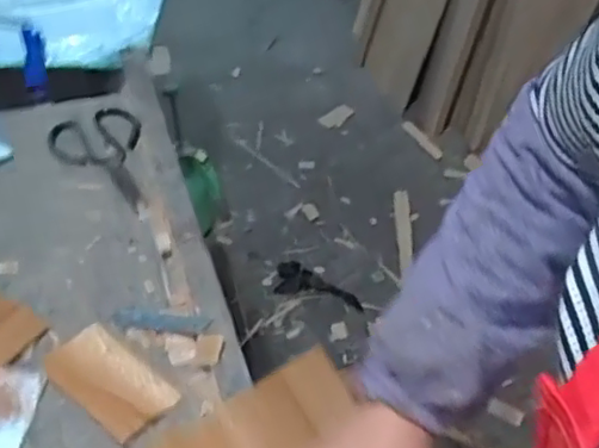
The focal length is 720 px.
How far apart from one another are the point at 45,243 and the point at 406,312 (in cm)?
45.2

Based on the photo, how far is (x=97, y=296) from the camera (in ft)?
2.346

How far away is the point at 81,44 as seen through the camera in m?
1.243

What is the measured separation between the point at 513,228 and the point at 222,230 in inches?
62.45

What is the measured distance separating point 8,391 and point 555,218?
47.1cm

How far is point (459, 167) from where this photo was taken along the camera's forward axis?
2229 millimetres

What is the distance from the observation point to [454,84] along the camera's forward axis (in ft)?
6.882

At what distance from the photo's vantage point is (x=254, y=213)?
205.3 cm

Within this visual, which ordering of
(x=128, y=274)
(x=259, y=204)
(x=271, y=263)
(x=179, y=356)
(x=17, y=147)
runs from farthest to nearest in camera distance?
(x=259, y=204) → (x=271, y=263) → (x=17, y=147) → (x=128, y=274) → (x=179, y=356)

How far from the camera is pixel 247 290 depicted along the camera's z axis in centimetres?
182.1

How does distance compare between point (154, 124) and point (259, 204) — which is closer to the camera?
point (154, 124)

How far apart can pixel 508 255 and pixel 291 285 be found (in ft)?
4.619

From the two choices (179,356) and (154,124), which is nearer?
(179,356)

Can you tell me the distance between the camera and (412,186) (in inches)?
86.38

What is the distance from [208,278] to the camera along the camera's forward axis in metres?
0.715

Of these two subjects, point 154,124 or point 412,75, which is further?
point 412,75

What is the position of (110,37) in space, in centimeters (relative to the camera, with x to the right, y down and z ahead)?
(-33.3, -32.8, 125.3)

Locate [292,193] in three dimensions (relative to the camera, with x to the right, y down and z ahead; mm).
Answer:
(-21, -89, 2132)

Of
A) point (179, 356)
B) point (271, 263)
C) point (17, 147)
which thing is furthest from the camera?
point (271, 263)

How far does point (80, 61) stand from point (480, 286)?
90.7 centimetres

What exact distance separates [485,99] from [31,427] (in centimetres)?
188.7

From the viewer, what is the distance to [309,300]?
5.942 ft

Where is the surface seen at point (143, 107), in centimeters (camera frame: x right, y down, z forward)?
(-20.2, -15.1, 92.5)
